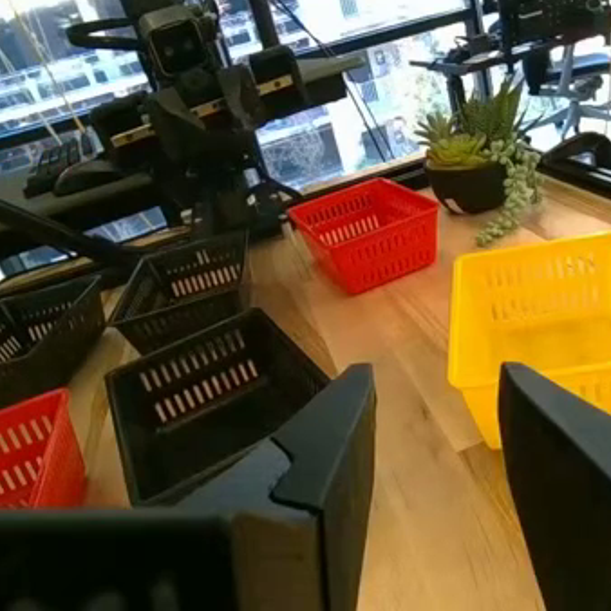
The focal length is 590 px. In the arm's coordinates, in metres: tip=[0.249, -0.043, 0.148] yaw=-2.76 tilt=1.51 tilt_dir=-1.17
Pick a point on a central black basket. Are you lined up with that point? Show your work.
Central black basket: at (205, 297)
Spot straight below the gripper: below the image
Error right in the image ≈ -0.181 m
Error up in the image ≈ 0.329 m
Image right, in the arm's axes = (cos(yaw), sin(yaw)) = (cos(-2.76), sin(-2.76)) = (-0.928, -0.372)
Image up, in the arm's axes = (-sin(yaw), cos(yaw)) = (0.372, -0.928)
Move = error right · image right + error up · image up = -0.181 · (-0.928, -0.372) + 0.329 · (0.372, -0.928) = (0.290, -0.238) m
Goal = tip + move = (0.249, -0.043) + (0.290, -0.238) = (0.539, -0.281) m
Distance to move = √(0.290² + (-0.238)²) = 0.375 m
Lined up (within 0.02 m)? 0.375 ≥ 0.02, so no
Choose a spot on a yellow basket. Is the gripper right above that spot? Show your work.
Yellow basket: at (559, 310)
Spot straight below the gripper: below the image
Error right in the image ≈ 0.080 m
Error up in the image ≈ 0.279 m
Image right, in the arm's axes = (cos(yaw), sin(yaw)) = (cos(-2.76), sin(-2.76)) = (-0.928, -0.372)
Image up, in the arm's axes = (-sin(yaw), cos(yaw)) = (0.372, -0.928)
Move = error right · image right + error up · image up = 0.080 · (-0.928, -0.372) + 0.279 · (0.372, -0.928) = (0.030, -0.289) m
Goal = tip + move = (0.249, -0.043) + (0.030, -0.289) = (0.279, -0.332) m
Distance to move = √(0.030² + (-0.289)²) = 0.291 m
Lined up (within 0.02 m)? 0.291 ≥ 0.02, so no
